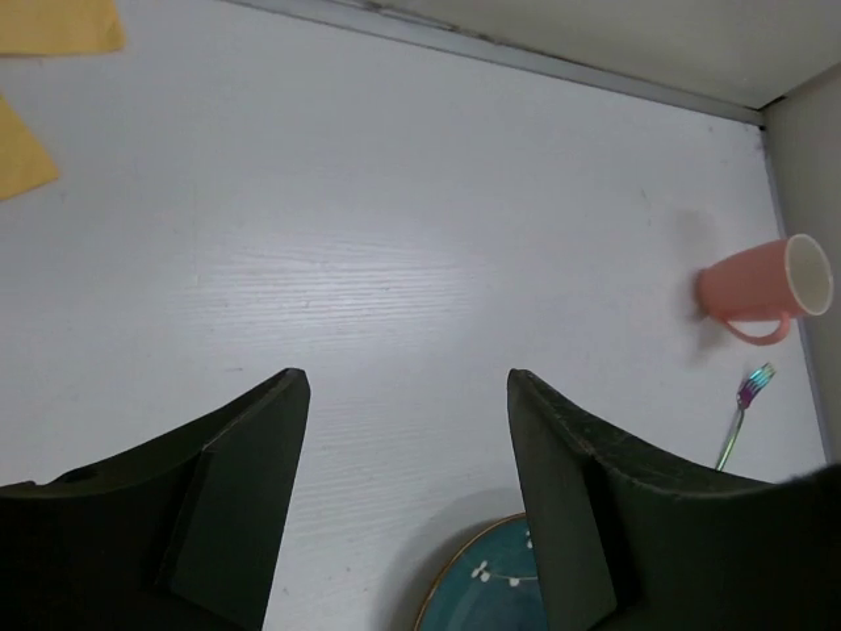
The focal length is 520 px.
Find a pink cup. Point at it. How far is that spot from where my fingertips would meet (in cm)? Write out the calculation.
Where the fingertips would meet: pixel (403, 379), depth ≈ 14.9 cm
Pink cup: pixel (762, 285), depth ≈ 50.9 cm
Ahead = object depth - fingertip depth = 50.9 - 14.9 = 36.0 cm
Right of the fingertips ≈ 34.4 cm
Down from the fingertips ≈ -5.3 cm
Straight-line distance = √(ahead² + right² + down²) = √(36.0² + 34.4² + (-5.3)²) = 50.1 cm
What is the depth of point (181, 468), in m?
0.077
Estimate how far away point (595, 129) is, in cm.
54.6
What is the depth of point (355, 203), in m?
0.398
